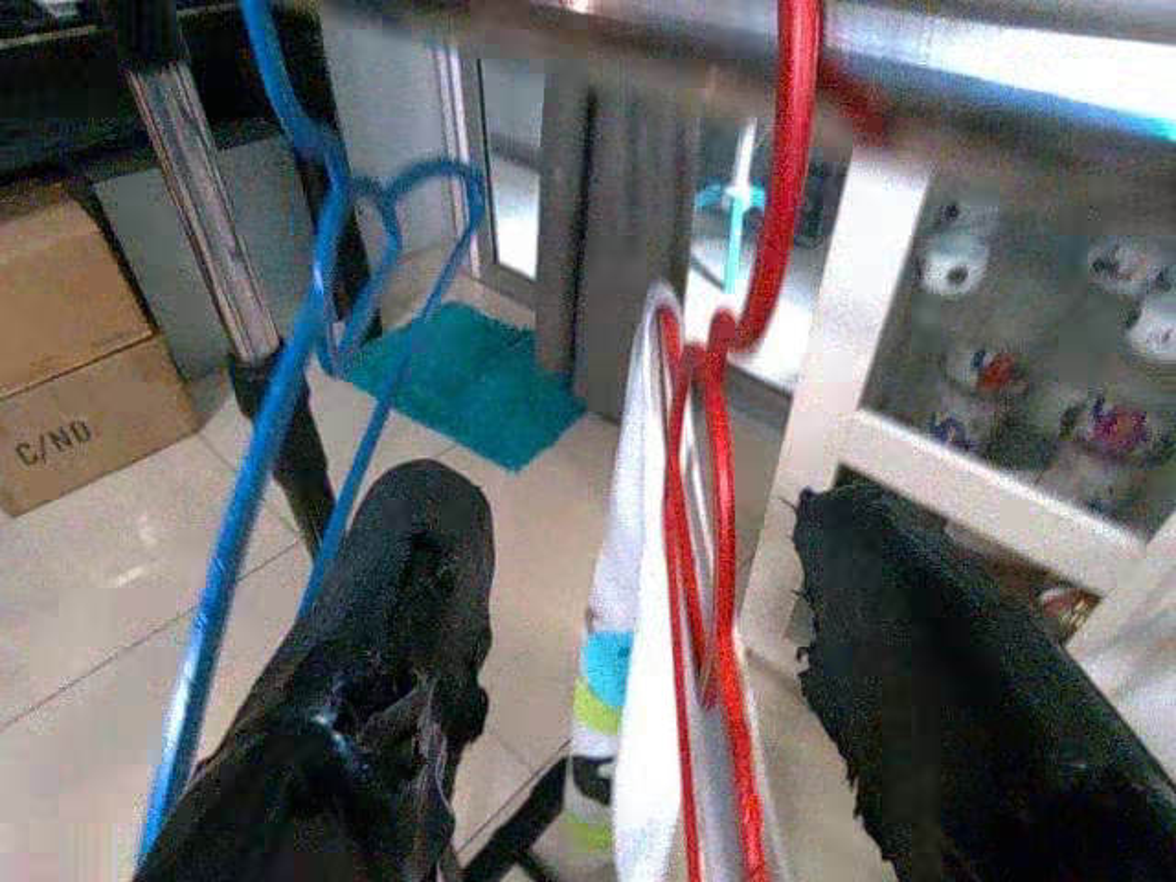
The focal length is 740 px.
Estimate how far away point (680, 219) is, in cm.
100.1
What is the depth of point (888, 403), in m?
0.694
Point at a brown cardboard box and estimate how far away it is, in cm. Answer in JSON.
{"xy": [70, 421], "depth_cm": 121.4}
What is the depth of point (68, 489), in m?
1.259
